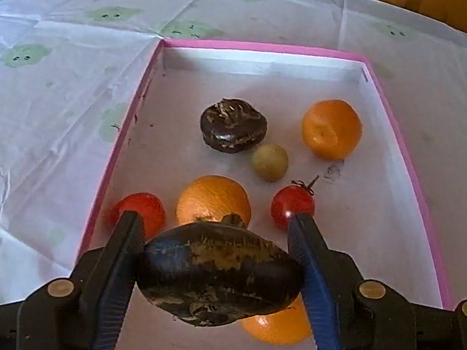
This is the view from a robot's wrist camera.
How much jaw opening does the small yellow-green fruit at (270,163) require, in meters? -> About 0.024 meters
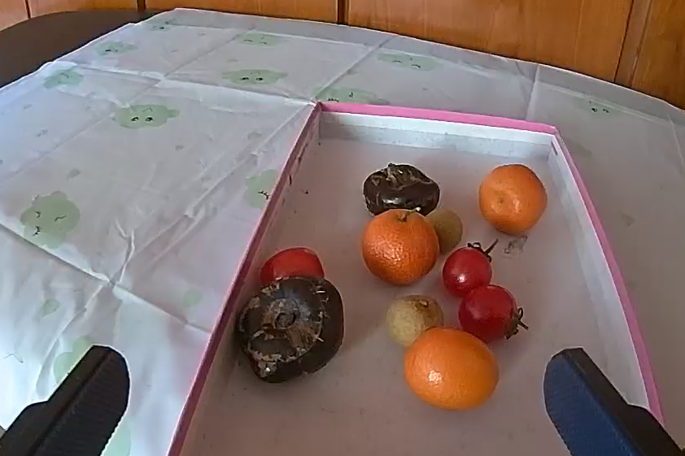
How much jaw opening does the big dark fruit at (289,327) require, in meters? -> About 0.049 meters
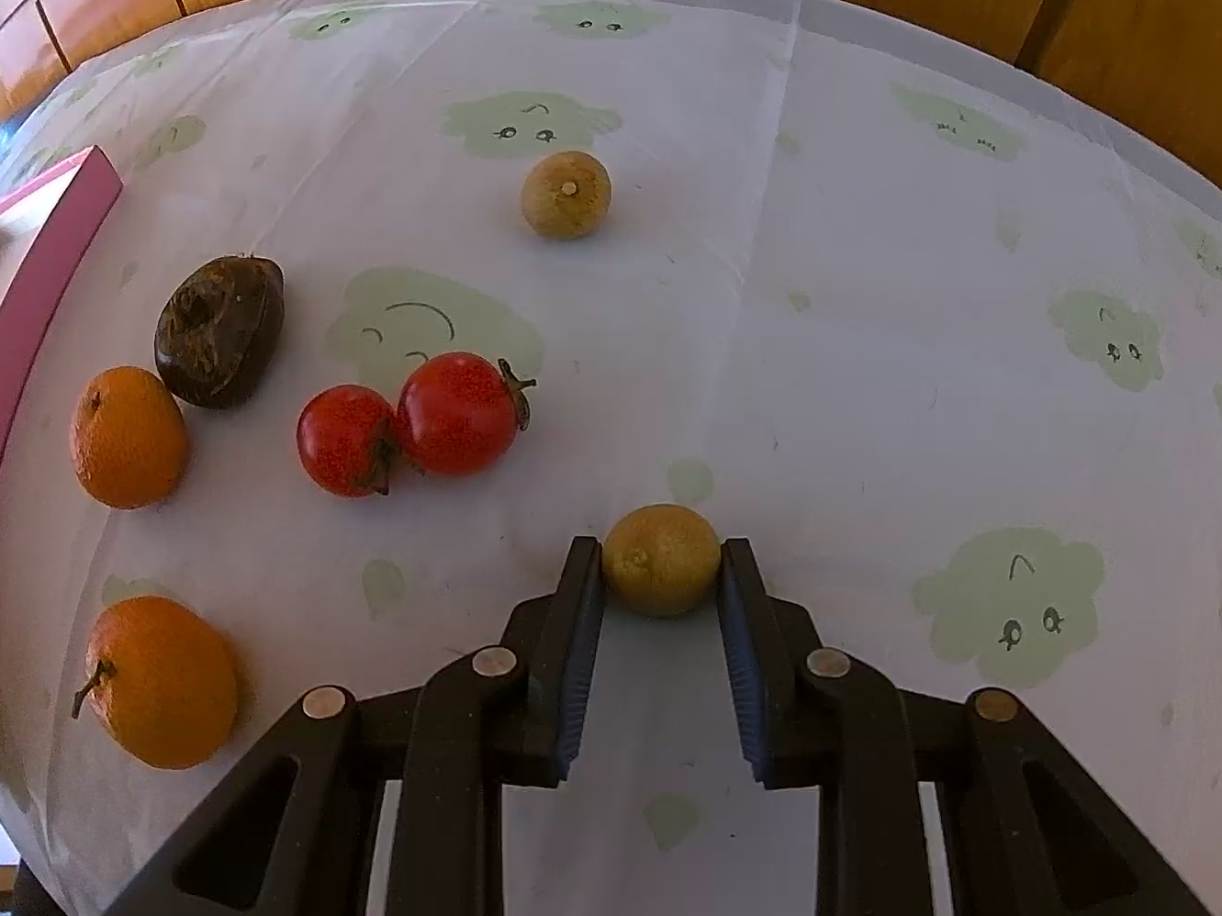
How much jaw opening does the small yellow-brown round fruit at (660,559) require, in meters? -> About 0.024 meters
